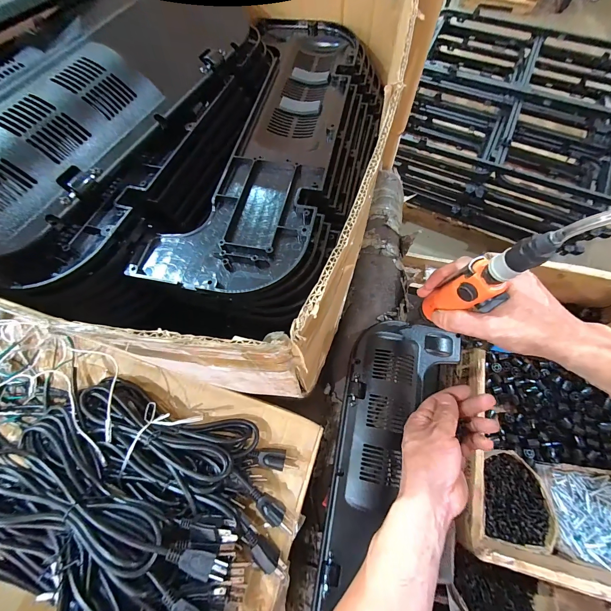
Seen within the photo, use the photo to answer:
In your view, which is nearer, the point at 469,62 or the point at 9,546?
the point at 9,546

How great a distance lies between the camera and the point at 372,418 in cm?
43.7

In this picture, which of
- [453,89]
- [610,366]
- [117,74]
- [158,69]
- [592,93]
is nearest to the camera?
[610,366]

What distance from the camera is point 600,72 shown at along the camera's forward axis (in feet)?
5.11

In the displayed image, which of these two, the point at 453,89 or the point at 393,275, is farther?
the point at 453,89

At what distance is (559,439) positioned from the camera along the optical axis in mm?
604

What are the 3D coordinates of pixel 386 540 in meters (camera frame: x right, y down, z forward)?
(0.085, 0.247, 0.313)

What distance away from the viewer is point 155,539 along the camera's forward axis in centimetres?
33.3

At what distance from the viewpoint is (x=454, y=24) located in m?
1.64

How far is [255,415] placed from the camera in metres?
0.44

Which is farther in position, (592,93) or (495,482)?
(592,93)

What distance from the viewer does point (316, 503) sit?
0.46 m

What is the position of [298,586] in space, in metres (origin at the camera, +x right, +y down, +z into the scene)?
(-0.010, 0.406, 0.431)

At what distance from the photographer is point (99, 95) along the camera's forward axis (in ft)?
1.00

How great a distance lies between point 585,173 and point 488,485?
5.561 ft

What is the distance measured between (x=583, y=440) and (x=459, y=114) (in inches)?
61.11

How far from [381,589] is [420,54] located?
723 mm

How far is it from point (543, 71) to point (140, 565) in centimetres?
254.6

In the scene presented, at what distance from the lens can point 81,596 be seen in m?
0.30

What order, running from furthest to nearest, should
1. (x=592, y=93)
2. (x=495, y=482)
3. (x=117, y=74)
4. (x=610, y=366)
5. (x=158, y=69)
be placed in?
(x=592, y=93) > (x=495, y=482) > (x=158, y=69) > (x=117, y=74) > (x=610, y=366)

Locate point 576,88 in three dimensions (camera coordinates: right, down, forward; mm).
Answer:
(1487, -1195, 1637)

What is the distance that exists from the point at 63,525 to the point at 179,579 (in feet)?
0.47

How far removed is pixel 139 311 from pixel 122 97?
227mm
